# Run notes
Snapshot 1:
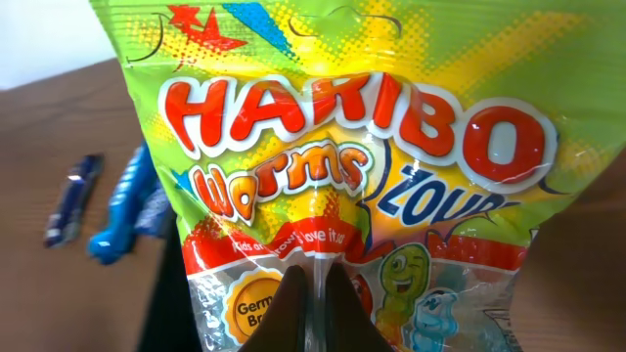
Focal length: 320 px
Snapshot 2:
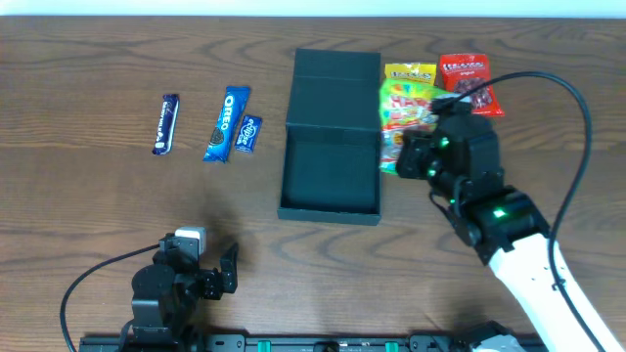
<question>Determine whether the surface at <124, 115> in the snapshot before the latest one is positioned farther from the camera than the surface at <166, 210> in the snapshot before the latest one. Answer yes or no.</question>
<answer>yes</answer>
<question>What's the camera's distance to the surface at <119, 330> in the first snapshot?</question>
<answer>~378 mm</answer>
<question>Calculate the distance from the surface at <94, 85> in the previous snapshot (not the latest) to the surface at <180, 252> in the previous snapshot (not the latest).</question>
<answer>~491 mm</answer>
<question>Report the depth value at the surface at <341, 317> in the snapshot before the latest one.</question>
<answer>~63 mm</answer>
